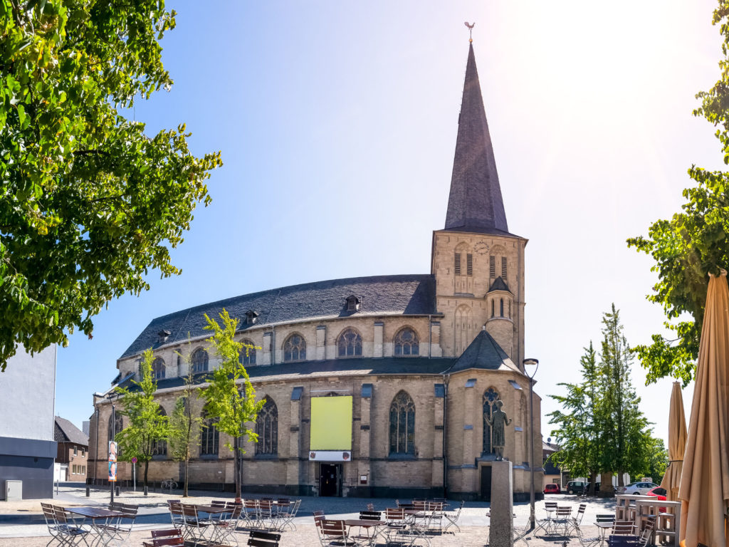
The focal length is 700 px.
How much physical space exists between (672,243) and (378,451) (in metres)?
32.0

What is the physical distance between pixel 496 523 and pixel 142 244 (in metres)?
10.3

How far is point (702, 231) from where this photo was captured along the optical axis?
11.3 meters

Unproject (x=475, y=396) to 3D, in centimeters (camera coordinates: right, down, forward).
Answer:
(638, 707, 4028)

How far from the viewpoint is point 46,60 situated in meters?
6.01

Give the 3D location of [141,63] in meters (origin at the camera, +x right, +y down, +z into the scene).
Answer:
(-3.15, -2.97, 9.86)

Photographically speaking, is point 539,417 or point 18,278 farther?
point 539,417

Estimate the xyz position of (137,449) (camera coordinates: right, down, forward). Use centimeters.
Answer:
(-1464, 1138, 4516)

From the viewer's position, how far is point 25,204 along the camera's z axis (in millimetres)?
7508

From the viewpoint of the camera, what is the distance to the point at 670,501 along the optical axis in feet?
64.1

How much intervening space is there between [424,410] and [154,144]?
115ft

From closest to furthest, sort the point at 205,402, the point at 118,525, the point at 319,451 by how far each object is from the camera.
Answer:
the point at 118,525, the point at 319,451, the point at 205,402

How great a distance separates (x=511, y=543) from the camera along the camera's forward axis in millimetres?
15578

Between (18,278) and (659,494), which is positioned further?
(659,494)

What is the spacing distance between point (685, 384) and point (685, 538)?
8996mm

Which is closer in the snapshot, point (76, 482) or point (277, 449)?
point (277, 449)

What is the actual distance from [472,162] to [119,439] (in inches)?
1185

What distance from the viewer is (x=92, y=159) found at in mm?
9547

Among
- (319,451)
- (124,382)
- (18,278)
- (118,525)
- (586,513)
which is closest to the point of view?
(18,278)

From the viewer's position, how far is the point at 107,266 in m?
9.55

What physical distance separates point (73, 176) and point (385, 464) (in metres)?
35.8

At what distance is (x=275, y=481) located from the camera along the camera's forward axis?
1790 inches

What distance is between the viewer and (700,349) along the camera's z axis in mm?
9945
